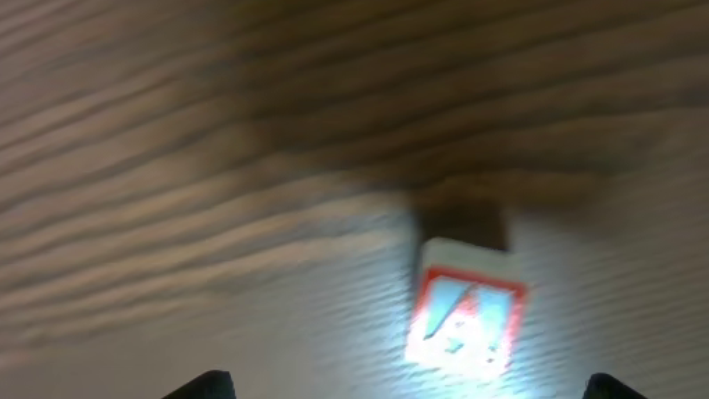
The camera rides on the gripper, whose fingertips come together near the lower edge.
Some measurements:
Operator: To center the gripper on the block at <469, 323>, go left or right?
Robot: right
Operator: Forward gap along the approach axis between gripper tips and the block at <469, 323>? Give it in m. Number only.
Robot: 0.033
